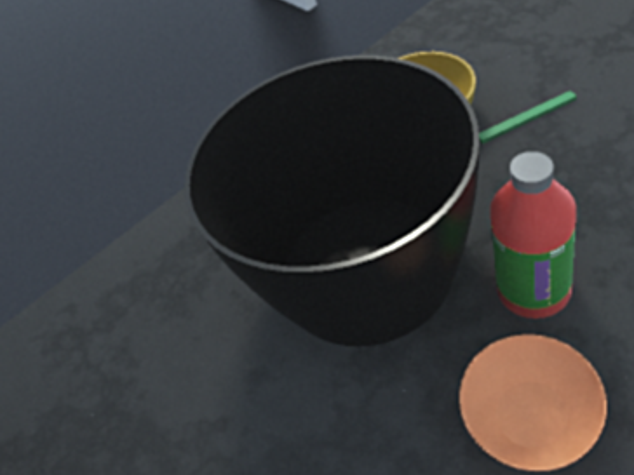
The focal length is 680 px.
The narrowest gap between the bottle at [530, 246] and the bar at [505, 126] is 15.7 cm.
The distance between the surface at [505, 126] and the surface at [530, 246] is 25.4 cm.
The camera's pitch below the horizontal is 49°.
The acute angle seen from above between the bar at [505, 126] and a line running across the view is 21°.
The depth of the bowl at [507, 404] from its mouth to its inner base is 2.8 cm.
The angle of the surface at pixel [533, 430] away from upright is 90°.
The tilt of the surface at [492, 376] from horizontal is 41°.
